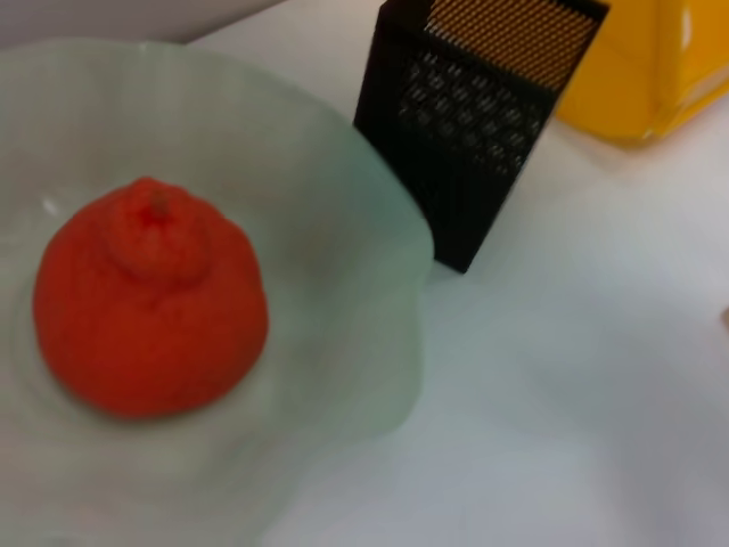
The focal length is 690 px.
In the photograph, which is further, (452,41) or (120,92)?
(120,92)

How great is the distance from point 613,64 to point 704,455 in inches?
7.72

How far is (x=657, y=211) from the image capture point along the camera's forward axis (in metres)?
0.382

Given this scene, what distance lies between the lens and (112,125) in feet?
0.976

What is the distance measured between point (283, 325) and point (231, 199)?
0.215 ft

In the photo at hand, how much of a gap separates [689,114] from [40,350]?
1.123 feet

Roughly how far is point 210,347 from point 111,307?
34mm

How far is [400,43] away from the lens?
0.257 m

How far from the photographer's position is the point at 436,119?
27.3cm

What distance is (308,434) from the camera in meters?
0.249

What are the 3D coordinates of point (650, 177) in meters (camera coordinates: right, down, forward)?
(0.167, -0.057, 0.397)

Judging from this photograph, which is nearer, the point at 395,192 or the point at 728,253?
the point at 395,192

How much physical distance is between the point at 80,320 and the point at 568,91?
0.955ft

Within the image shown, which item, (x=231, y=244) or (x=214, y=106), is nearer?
(x=231, y=244)

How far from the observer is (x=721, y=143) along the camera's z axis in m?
0.428

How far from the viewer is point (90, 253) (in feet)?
0.739

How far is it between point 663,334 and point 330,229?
0.169m

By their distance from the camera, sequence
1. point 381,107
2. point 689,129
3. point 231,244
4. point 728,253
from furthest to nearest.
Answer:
point 689,129, point 728,253, point 381,107, point 231,244

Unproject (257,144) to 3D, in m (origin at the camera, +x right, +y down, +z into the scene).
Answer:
(-0.043, -0.058, 0.302)

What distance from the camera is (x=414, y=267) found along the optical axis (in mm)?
262

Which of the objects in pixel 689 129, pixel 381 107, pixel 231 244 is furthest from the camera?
pixel 689 129

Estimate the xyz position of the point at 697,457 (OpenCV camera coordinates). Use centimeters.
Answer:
(14.4, 7.7, 29.7)

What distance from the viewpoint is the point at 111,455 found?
0.803ft
